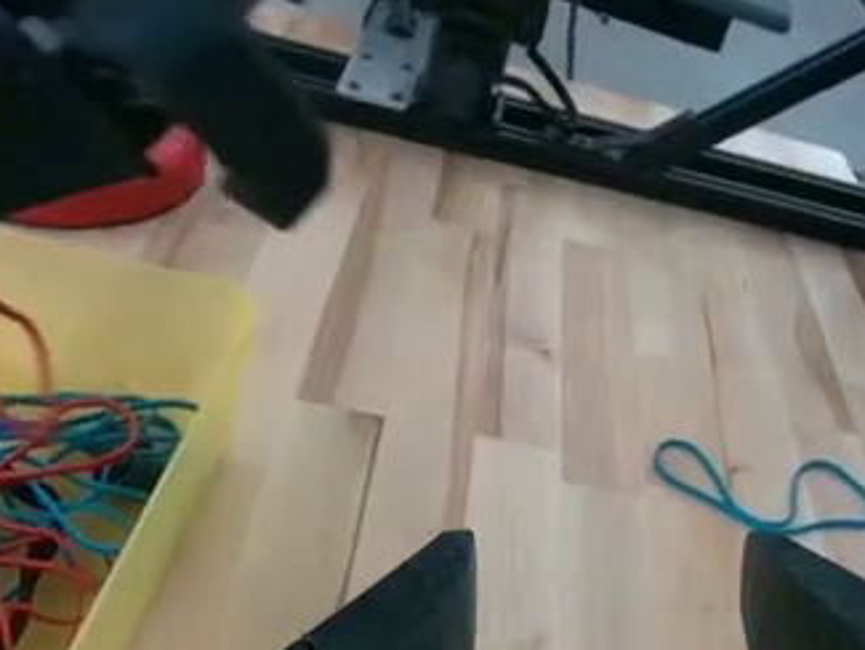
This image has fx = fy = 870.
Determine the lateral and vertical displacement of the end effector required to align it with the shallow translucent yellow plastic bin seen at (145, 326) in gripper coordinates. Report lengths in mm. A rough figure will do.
left by 179mm and down by 33mm
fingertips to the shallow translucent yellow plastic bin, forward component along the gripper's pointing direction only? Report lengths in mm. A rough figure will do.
264mm
